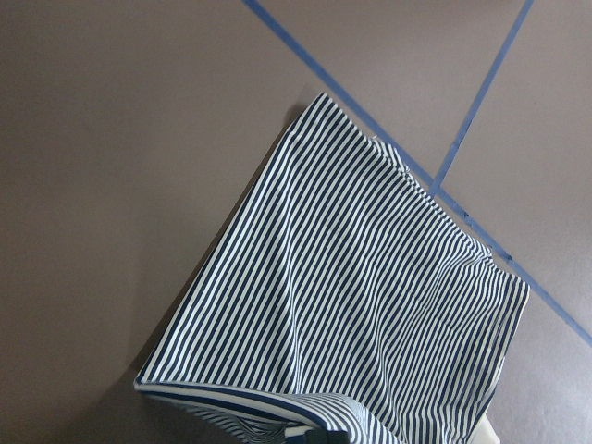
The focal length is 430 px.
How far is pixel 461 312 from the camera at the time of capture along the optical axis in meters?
0.417

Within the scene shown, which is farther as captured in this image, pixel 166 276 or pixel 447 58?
pixel 447 58

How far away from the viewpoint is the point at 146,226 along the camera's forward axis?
1.021 feet

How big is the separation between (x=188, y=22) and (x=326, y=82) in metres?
0.127

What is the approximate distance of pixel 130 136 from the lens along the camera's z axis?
1.033ft

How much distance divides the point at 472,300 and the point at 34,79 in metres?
0.413

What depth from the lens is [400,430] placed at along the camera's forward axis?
37.1 centimetres

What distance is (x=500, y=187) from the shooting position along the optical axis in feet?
1.575

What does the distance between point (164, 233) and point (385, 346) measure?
0.700 feet

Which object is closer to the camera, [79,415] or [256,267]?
[79,415]

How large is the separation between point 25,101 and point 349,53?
0.273 m

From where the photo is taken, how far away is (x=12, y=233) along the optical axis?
0.275m

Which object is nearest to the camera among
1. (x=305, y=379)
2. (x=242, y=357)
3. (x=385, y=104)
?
(x=242, y=357)

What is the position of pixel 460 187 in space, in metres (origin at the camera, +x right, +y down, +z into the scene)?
(0.172, -0.039, 0.453)

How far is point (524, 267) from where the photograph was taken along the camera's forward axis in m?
0.482

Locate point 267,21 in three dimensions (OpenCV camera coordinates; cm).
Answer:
(-2.5, -17.7, 37.5)

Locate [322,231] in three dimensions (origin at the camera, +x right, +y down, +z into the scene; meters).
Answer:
(0.022, 0.006, 0.368)

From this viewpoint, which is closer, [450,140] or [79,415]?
[79,415]

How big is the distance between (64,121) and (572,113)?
1.920ft

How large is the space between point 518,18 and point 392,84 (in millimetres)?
239

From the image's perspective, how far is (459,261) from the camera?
1.385 ft

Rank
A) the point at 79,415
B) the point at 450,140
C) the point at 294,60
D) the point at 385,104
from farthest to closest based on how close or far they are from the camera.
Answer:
the point at 450,140 → the point at 385,104 → the point at 294,60 → the point at 79,415

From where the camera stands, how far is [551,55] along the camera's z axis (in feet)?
1.815
